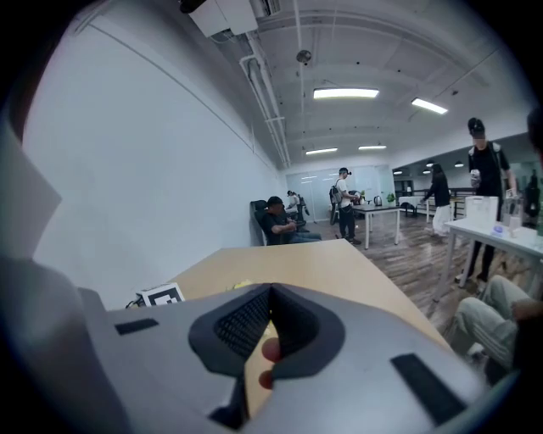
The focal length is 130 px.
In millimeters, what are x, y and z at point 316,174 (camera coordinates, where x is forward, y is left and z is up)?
(4616, -1728, 1764)

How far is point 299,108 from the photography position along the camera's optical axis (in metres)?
2.82

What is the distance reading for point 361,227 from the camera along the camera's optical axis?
11.249ft

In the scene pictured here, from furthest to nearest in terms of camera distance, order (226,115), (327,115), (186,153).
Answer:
1. (327,115)
2. (226,115)
3. (186,153)

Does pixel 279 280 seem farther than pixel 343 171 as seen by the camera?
No

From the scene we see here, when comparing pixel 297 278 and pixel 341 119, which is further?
pixel 341 119

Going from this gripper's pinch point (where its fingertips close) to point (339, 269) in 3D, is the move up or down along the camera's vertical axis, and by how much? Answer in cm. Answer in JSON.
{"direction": "down", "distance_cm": 15.7}

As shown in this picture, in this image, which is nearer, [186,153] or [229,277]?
[229,277]

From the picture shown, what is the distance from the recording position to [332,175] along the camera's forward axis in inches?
177.70

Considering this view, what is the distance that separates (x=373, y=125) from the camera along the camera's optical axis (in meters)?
3.23

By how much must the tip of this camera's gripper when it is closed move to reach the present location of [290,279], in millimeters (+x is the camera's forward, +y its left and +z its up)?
(384, -83, -188)

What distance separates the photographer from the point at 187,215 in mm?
771

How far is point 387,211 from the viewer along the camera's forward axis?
1799 mm

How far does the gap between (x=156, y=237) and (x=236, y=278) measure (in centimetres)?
47.7

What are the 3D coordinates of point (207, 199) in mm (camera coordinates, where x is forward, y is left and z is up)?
(994, 535, 170)

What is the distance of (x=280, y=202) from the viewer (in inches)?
68.03

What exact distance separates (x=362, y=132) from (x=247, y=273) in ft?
19.35

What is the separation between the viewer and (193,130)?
81.7 cm

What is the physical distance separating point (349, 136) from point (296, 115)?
2361 mm

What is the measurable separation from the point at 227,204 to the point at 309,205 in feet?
13.07

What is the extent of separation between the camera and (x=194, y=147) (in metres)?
0.85

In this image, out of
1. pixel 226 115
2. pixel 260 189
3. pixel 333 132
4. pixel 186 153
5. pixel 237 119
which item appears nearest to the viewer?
pixel 186 153

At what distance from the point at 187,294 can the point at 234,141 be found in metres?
1.79

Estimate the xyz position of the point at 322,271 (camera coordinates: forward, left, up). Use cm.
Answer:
(50.2, -21.6, -22.0)

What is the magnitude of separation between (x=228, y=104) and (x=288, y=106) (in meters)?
2.19

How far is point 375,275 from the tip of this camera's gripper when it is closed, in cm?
50.8

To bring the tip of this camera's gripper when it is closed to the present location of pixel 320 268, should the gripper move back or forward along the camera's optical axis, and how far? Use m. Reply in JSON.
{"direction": "forward", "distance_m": 0.424}
